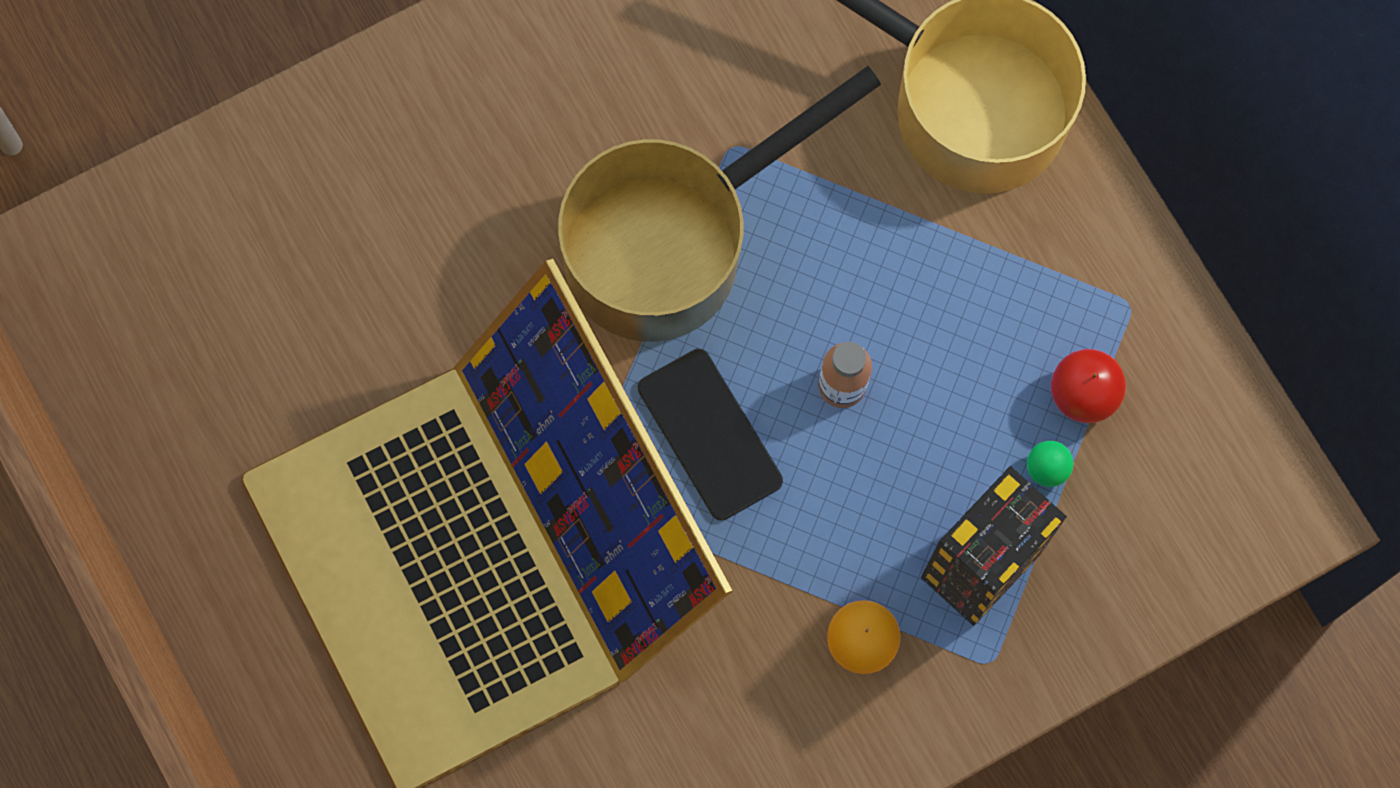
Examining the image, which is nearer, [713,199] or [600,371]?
[600,371]

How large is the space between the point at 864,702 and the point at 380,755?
441mm

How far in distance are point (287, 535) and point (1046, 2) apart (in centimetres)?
124.2

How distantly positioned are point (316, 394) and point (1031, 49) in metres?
0.764

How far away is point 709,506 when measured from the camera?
2560mm

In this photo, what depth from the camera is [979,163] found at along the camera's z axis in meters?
2.570

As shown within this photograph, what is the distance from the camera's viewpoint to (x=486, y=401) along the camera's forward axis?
2.558 meters

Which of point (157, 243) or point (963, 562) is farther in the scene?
point (157, 243)

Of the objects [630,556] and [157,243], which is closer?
[630,556]

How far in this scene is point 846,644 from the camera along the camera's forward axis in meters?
2.481

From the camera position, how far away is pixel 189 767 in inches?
81.54

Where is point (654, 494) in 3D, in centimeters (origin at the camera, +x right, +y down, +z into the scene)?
(-3.9, 8.7, 239.5)

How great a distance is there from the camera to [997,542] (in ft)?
7.865

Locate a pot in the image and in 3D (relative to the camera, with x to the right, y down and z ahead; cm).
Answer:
(669, 225), at (-2.9, -16.0, 263.4)

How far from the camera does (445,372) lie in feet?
8.483

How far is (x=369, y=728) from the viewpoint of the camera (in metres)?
2.497

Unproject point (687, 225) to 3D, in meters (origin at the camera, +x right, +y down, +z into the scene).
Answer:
(-0.012, -0.160, 2.634)

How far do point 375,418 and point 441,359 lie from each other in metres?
0.085

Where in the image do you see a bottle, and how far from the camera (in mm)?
(845,375), 2514 mm
